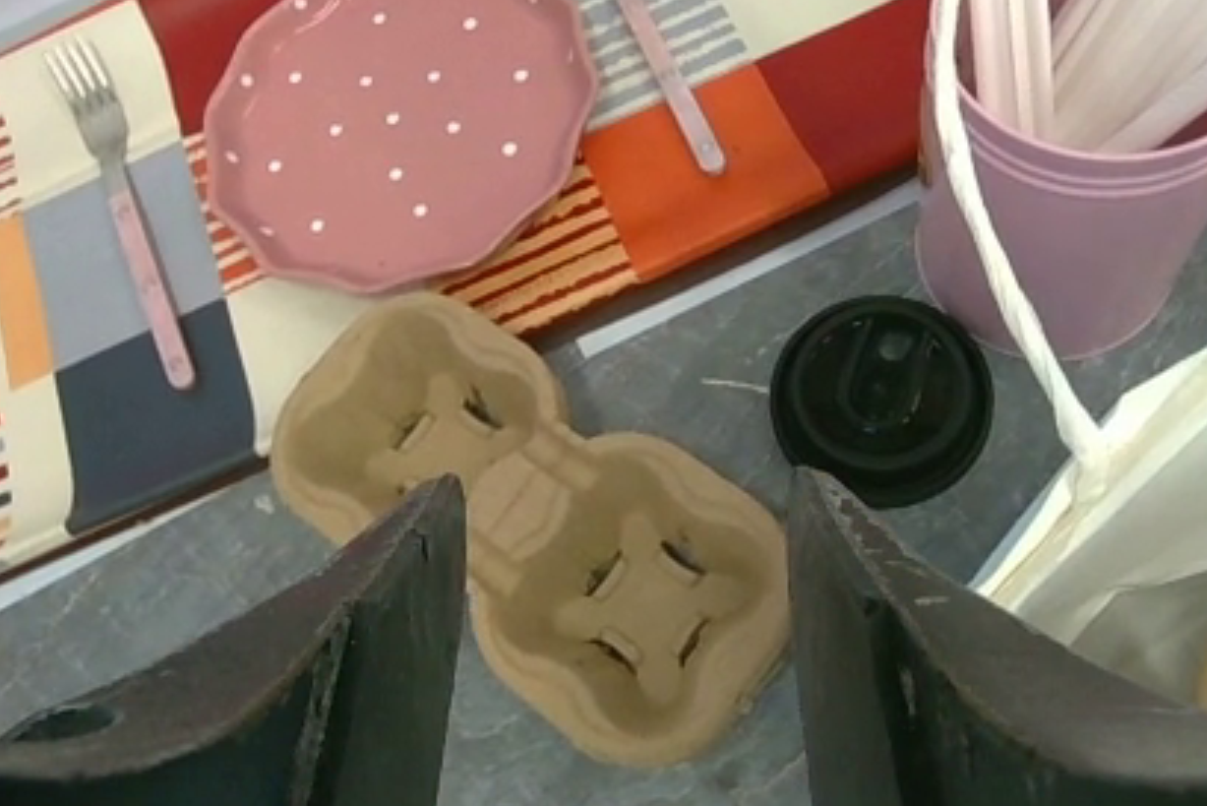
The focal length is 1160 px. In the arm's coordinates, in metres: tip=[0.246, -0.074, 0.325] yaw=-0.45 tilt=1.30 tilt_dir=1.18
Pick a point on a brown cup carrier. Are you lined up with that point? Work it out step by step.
Brown cup carrier: pixel (630, 600)
Going straight down, the gripper lands at: (800, 740)
Error right in the picture ≈ -0.061 m
Error up in the picture ≈ 0.051 m
Picture right, in the arm's axes = (cos(yaw), sin(yaw)) = (cos(-0.45), sin(-0.45)) = (0.900, -0.435)
Picture up, in the arm's axes = (-sin(yaw), cos(yaw)) = (0.435, 0.900)
Move = error right × picture right + error up × picture up = -0.061 × (0.900, -0.435) + 0.051 × (0.435, 0.900) = (-0.033, 0.072) m
Target = tip + move = (0.246, -0.074) + (-0.033, 0.072) = (0.213, -0.002) m
Length of the move = √((-0.033)² + 0.072²) = 0.079 m
Lined up (within 0.02 m)? 0.079 ≥ 0.02, so no
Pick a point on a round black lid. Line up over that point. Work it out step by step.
Round black lid: pixel (877, 385)
Going straight down, the gripper lands at: (800, 740)
Error right in the picture ≈ 0.039 m
Error up in the picture ≈ 0.132 m
Picture right, in the arm's axes = (cos(yaw), sin(yaw)) = (cos(-0.45), sin(-0.45)) = (0.900, -0.435)
Picture up, in the arm's axes = (-sin(yaw), cos(yaw)) = (0.435, 0.900)
Move = error right × picture right + error up × picture up = 0.039 × (0.900, -0.435) + 0.132 × (0.435, 0.900) = (0.093, 0.102) m
Target = tip + move = (0.246, -0.074) + (0.093, 0.102) = (0.339, 0.028) m
Length of the move = √(0.093² + 0.102²) = 0.138 m
Lined up already (within 0.02 m)? 0.138 ≥ 0.02, so no
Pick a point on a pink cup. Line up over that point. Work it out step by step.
Pink cup: pixel (1102, 228)
Going straight down, the gripper lands at: (800, 740)
Error right in the picture ≈ 0.112 m
Error up in the picture ≈ 0.142 m
Picture right, in the arm's axes = (cos(yaw), sin(yaw)) = (cos(-0.45), sin(-0.45)) = (0.900, -0.435)
Picture up, in the arm's axes = (-sin(yaw), cos(yaw)) = (0.435, 0.900)
Move = error right × picture right + error up × picture up = 0.112 × (0.900, -0.435) + 0.142 × (0.435, 0.900) = (0.163, 0.079) m
Target = tip + move = (0.246, -0.074) + (0.163, 0.079) = (0.409, 0.005) m
Length of the move = √(0.163² + 0.079²) = 0.181 m
Lined up already (within 0.02 m)? 0.181 ≥ 0.02, so no
